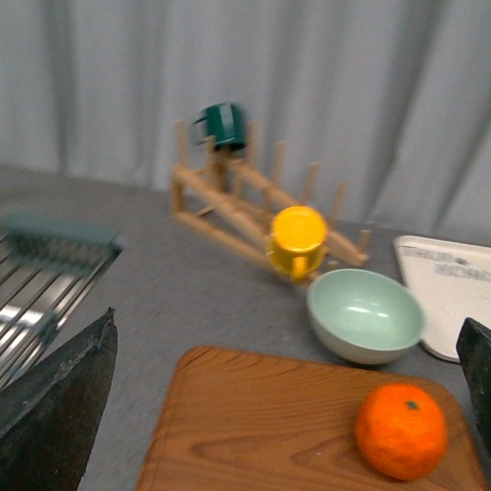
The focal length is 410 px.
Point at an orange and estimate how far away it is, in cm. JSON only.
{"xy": [401, 433], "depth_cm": 33.5}
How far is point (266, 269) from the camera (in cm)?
62.3
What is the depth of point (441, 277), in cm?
64.7
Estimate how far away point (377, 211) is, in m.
0.746
